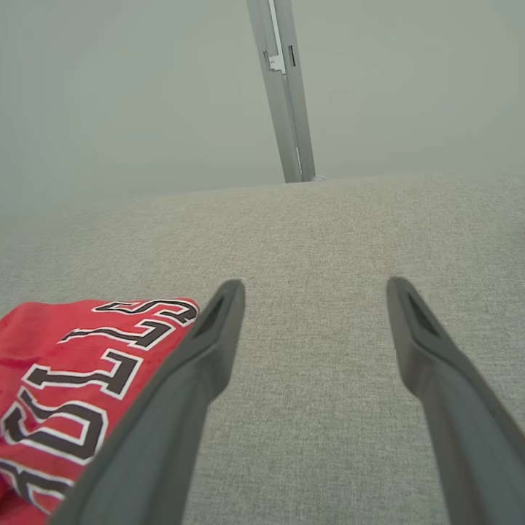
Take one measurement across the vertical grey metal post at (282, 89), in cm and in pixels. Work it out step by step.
Physical size ≈ 7.3 cm
Edges: (266, 92), (302, 86)
Apparent size = √((302 - 266)² + (92 - 86)²) = 36 px
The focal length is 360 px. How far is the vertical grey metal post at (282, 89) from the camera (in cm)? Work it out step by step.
Distance = focal length · physical size / apparent size = 360 · 7.3 / 36 = 73.0 cm
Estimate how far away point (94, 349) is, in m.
0.21
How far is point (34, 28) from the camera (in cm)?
70.0
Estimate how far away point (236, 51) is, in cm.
68.7
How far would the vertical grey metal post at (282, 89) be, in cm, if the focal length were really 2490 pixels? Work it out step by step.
Distance = focal length · physical size / apparent size = 2490 · 7.3 / 36 = 504.9 cm
